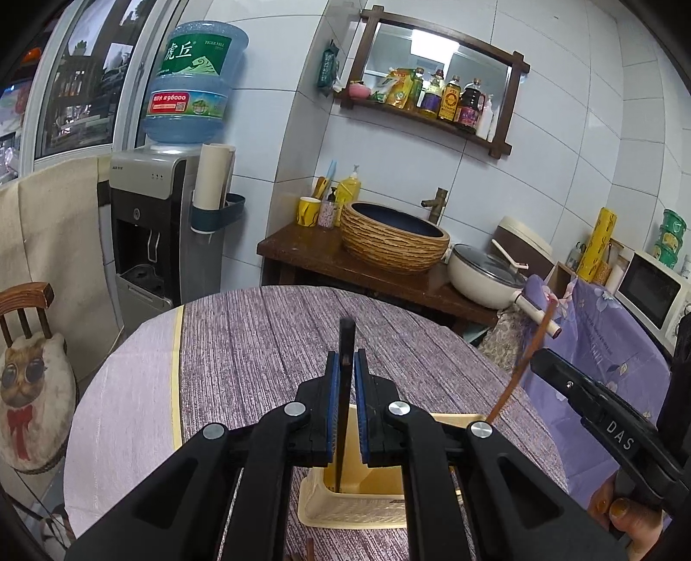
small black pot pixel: Not found
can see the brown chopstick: YES
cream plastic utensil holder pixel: (358,504)
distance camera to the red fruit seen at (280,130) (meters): No red fruit in this image
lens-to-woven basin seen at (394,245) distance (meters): 0.735
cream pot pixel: (484,276)
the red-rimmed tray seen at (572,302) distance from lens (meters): Can't see any red-rimmed tray
